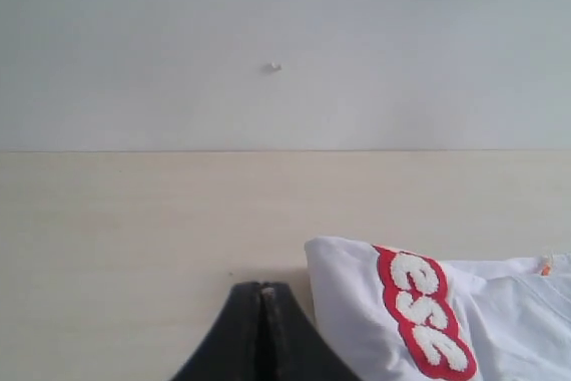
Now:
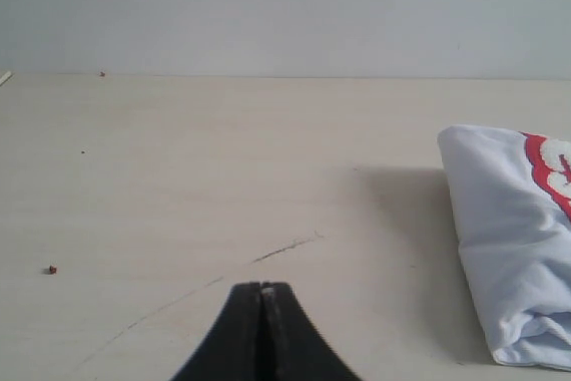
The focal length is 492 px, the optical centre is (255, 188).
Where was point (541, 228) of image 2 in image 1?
[387, 366]
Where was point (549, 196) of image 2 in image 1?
[396, 324]
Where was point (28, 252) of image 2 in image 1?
out of view
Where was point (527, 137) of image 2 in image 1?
[379, 253]
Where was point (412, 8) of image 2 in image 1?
[283, 92]
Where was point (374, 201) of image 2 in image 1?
hidden
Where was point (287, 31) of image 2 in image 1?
[162, 110]
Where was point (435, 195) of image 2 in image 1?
[303, 301]
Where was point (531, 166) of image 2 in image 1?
[382, 287]
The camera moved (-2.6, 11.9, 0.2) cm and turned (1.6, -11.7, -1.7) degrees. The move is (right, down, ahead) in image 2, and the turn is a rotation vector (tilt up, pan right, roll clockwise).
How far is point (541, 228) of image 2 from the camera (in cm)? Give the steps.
Same point in image 1: (387, 366)
Lens distortion: small
With the camera's turn undone = (387, 366) rotated by (-1.6, 11.7, 1.7) degrees = (499, 403)
Parallax in y = 403 - 228 = 175 px
Pixels from centre = 403 - 188 = 215 px
Depth = (focal length * move down - pixels from centre * move ahead) / parallax = (492 * 11.9 - 215 * 0.2) / 175 = (5854.8 - 43) / 175 = 5811.8 / 175 = 33.2 cm
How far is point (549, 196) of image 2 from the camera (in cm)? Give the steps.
Same point in image 1: (396, 324)
Lens distortion: small
With the camera's turn undone = (396, 324) rotated by (-1.6, 11.7, 1.7) degrees = (510, 357)
Parallax in y = 357 - 196 = 161 px
Pixels from centre = 357 - 188 = 169 px
Depth = (focal length * move down - pixels from centre * move ahead) / parallax = (492 * 11.9 - 169 * 0.2) / 161 = (5854.8 - 33.8) / 161 = 5821 / 161 = 36.2 cm
